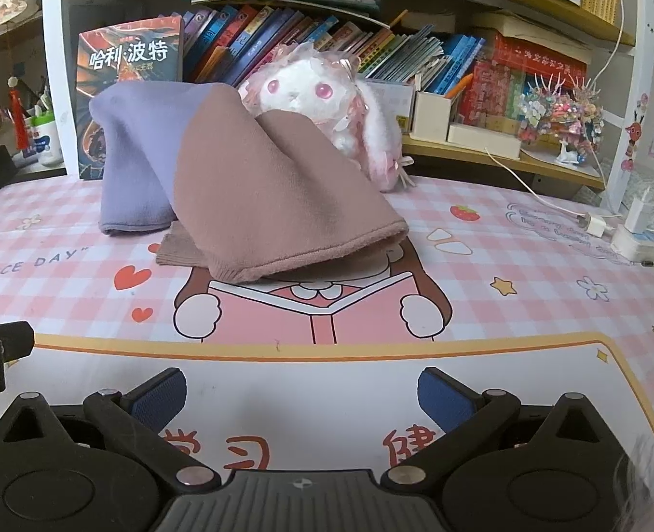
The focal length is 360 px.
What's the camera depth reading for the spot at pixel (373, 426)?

About 179 mm.

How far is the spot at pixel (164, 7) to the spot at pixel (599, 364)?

About 857 mm.

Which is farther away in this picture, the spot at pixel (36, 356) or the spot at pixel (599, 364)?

The spot at pixel (599, 364).

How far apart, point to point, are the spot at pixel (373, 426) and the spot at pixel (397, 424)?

About 13 mm.

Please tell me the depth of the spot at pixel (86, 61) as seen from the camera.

About 364 mm.

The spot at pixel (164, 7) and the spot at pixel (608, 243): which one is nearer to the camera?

The spot at pixel (608, 243).

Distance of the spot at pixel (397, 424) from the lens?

About 180 mm.

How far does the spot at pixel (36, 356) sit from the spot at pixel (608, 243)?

About 648 mm.

